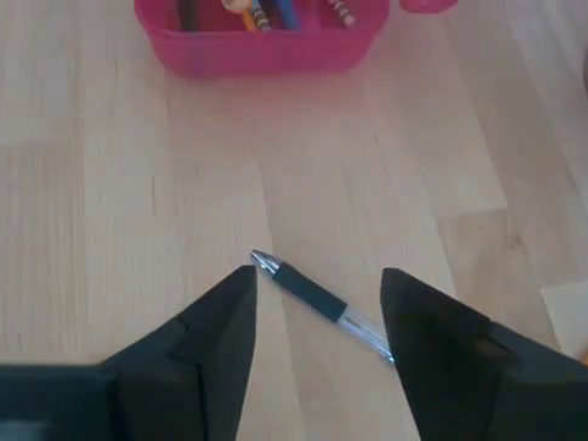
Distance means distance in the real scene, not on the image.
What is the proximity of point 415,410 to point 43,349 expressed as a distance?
0.546ft

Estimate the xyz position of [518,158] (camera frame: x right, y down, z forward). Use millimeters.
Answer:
(136, -37, 244)

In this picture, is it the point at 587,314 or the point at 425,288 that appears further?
the point at 587,314

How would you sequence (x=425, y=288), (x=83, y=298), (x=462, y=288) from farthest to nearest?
(x=462, y=288) → (x=83, y=298) → (x=425, y=288)

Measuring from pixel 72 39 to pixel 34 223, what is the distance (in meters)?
0.115

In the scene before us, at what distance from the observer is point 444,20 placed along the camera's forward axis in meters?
0.271

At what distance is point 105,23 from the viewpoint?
236 millimetres

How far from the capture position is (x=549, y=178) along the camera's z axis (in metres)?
0.242

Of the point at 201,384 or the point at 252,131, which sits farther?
the point at 252,131

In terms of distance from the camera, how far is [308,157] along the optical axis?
226mm

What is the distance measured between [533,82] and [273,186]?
188mm

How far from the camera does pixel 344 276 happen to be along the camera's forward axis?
8.15 inches

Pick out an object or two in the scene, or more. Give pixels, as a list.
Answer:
- black-and-clear ballpoint (321, 301)

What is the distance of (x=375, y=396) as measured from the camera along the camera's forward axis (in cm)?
18.9

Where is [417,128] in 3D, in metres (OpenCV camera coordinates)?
(0.074, -0.056, 0.242)

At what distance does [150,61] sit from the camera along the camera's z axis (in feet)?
0.761

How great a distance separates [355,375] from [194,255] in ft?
0.322

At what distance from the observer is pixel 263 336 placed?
191mm
